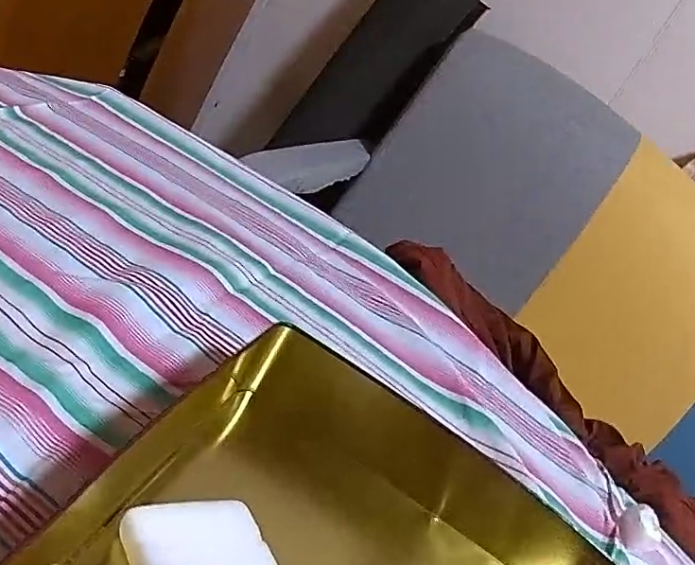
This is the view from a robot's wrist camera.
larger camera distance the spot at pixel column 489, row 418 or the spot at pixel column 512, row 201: the spot at pixel column 512, row 201
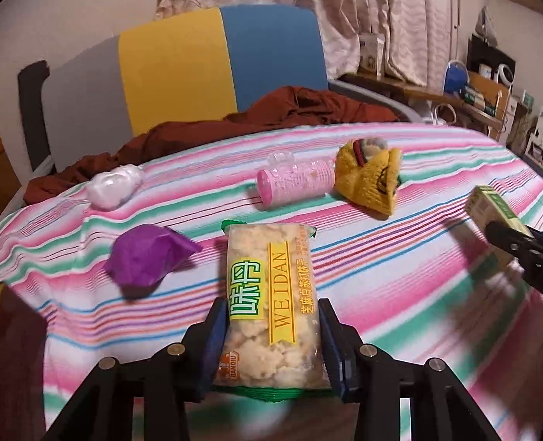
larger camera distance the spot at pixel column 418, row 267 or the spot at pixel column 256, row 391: the spot at pixel column 418, row 267
